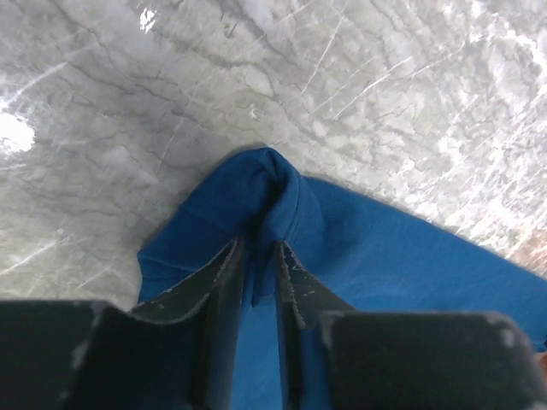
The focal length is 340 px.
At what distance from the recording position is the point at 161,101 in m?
0.127

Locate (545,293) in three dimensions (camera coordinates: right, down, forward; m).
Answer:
(0.324, 0.102, 0.392)

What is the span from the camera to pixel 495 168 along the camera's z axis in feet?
0.795

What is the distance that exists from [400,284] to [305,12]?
0.197m

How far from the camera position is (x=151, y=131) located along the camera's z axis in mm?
130

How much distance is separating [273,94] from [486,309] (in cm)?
33.2

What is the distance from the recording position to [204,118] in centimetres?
13.7

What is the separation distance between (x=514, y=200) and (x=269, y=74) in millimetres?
249

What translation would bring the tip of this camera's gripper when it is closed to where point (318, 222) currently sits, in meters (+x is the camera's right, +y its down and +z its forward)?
(0.030, -0.010, 0.029)

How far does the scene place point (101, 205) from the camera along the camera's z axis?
0.446 feet

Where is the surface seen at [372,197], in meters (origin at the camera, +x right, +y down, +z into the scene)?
(0.060, -0.006, 0.201)

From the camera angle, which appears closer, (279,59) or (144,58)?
(144,58)

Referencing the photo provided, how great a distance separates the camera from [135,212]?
0.470 ft

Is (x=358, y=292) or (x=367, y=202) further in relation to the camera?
(x=358, y=292)

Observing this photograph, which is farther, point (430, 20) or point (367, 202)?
point (367, 202)

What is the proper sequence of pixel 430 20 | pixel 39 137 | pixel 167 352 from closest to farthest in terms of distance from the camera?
1. pixel 167 352
2. pixel 39 137
3. pixel 430 20

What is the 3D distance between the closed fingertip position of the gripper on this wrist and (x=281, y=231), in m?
0.015

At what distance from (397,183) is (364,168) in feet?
0.101

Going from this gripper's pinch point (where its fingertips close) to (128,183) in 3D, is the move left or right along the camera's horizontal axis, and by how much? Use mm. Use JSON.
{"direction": "left", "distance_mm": 53}

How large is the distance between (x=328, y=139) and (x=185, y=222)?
0.080m

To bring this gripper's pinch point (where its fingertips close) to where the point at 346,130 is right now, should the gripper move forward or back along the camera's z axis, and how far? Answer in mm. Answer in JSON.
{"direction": "forward", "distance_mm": 20}

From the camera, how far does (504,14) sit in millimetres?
177

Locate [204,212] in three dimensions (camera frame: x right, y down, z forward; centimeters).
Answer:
(-3.0, 0.2, 14.9)

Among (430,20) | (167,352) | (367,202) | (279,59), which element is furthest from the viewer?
(367,202)

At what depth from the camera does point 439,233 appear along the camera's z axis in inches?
9.65

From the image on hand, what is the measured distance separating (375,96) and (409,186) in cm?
7.1

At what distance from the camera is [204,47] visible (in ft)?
0.407
